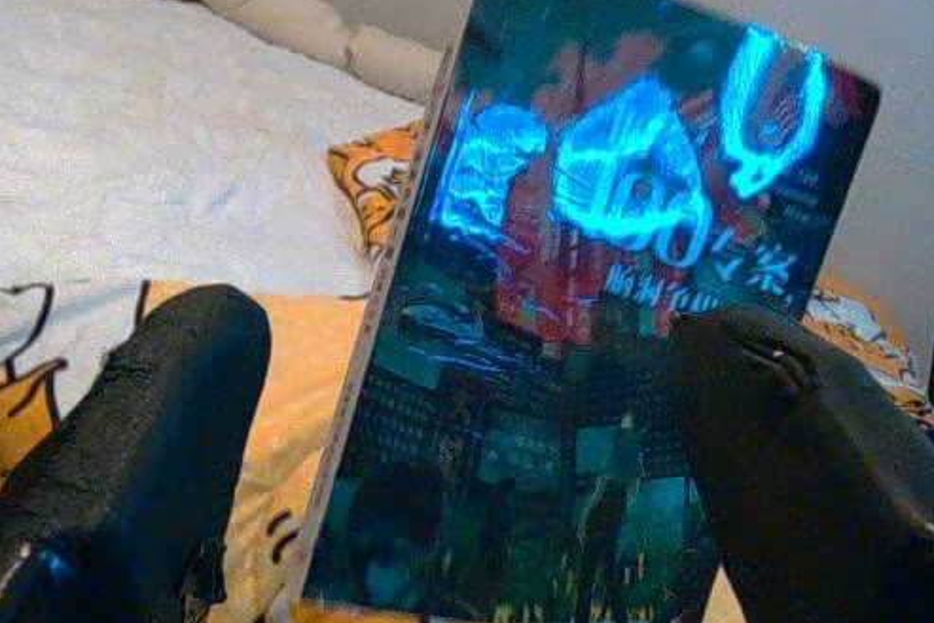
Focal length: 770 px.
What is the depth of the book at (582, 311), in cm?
24.3
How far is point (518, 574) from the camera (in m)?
0.252
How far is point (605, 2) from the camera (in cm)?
22.9
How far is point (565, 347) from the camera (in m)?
0.246
